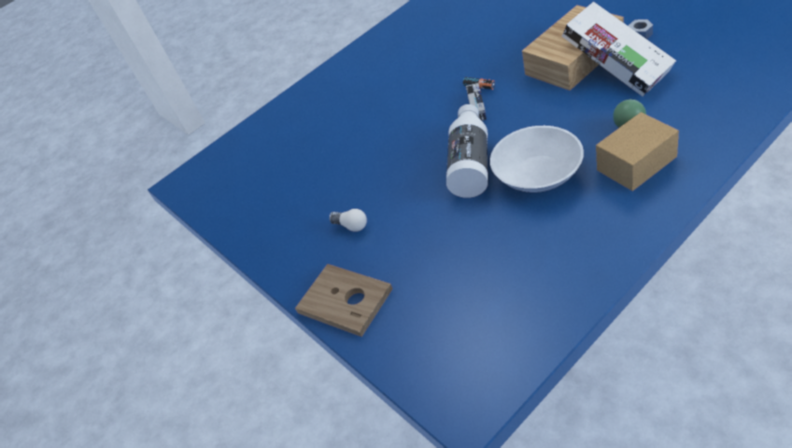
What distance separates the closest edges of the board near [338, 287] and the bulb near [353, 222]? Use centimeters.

6.0 cm

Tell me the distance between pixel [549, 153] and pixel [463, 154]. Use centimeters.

12.5 cm

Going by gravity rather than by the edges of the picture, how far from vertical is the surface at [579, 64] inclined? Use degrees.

0°

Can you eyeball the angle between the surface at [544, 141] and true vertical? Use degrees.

40°

